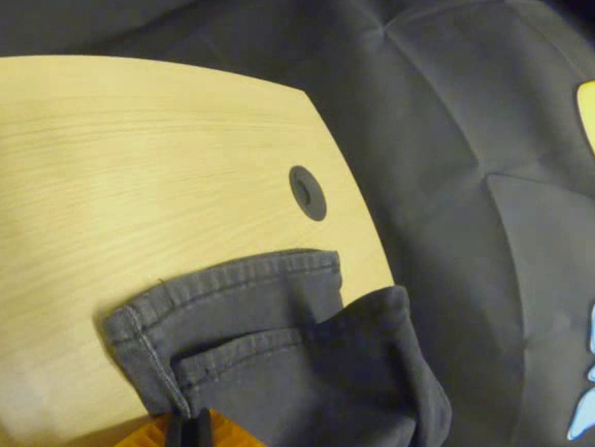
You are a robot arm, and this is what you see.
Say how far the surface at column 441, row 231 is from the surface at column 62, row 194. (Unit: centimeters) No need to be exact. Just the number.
63

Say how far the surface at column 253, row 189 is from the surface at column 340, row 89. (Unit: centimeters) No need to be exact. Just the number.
54

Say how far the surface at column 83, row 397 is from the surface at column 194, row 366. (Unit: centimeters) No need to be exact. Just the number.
6

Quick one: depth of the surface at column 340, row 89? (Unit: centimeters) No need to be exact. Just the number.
69

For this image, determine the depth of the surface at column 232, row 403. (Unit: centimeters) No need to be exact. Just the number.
16

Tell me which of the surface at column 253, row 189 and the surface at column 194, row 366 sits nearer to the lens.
surface at column 194, row 366

